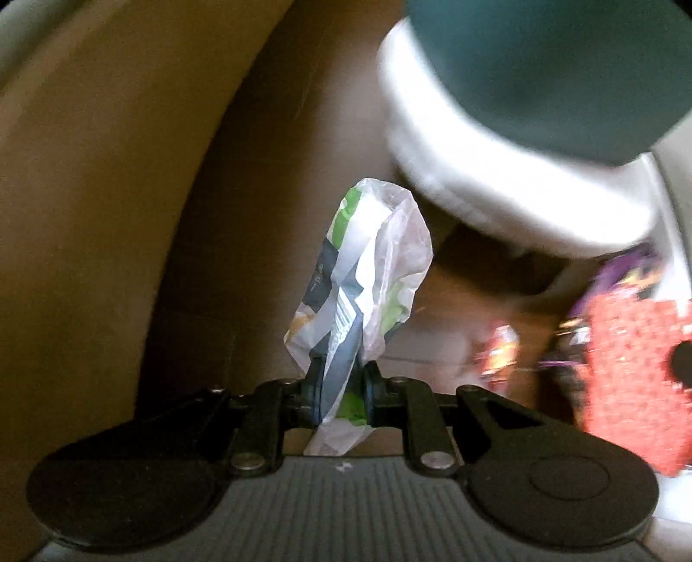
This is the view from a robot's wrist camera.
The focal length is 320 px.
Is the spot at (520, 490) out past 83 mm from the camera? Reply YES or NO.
NO.
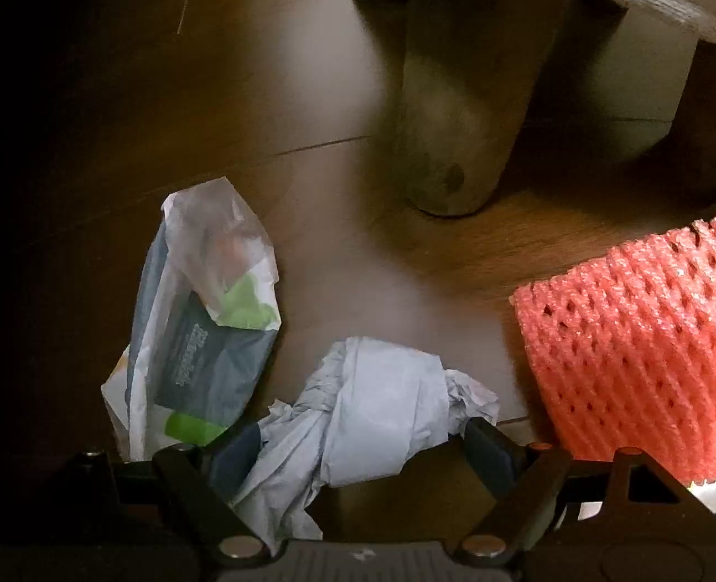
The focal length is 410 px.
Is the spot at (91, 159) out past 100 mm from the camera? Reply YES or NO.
YES.
